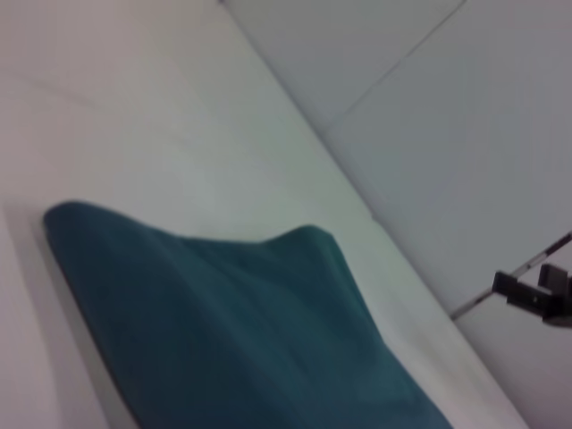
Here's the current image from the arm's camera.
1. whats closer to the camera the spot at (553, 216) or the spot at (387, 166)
The spot at (553, 216).
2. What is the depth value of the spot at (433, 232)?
81.8 centimeters.
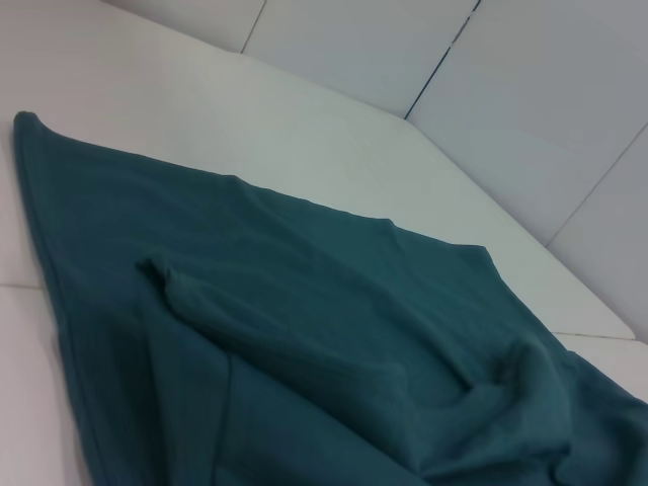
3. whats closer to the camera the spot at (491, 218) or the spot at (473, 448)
The spot at (473, 448).
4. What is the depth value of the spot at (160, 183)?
47.9 centimeters.
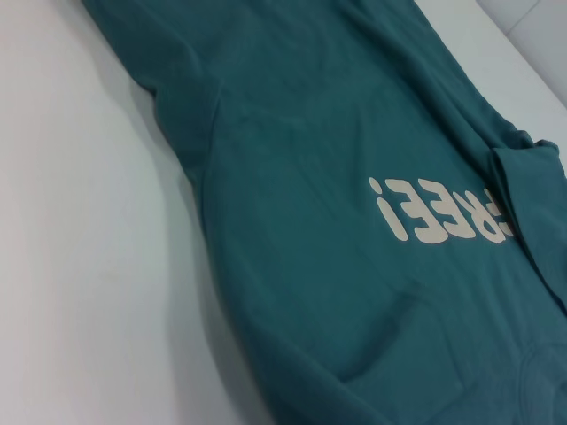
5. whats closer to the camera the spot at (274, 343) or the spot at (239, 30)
The spot at (274, 343).
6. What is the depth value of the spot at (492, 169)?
45.7 centimeters.
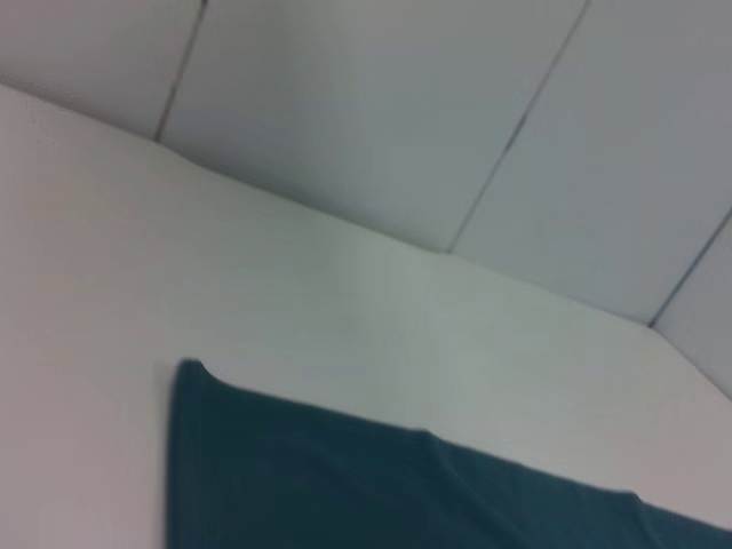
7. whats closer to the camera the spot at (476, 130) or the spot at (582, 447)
The spot at (582, 447).
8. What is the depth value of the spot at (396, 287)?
72.7 centimeters.
